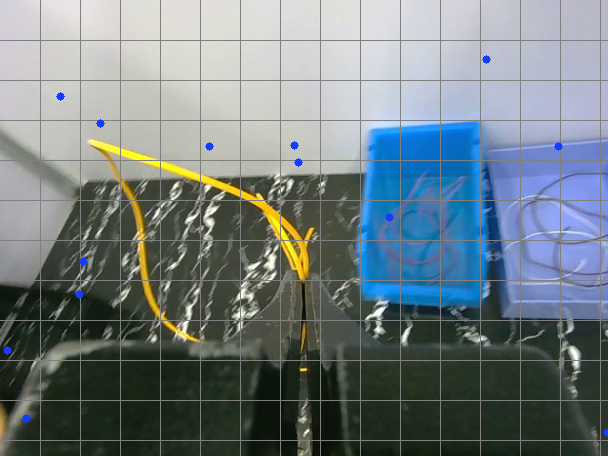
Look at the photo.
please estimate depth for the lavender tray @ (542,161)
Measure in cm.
53.2 centimeters.
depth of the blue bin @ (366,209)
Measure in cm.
49.1 centimeters.
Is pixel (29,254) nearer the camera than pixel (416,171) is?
No.
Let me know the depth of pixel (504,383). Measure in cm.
3.2 centimeters.
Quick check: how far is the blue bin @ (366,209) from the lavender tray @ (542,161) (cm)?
27.5 centimeters.
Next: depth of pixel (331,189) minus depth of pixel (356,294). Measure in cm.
10.6 centimeters.
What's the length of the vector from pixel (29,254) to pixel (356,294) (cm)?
70.1 centimeters.
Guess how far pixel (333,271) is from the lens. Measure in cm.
58.6 centimeters.
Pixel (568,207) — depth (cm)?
52.1 centimeters.
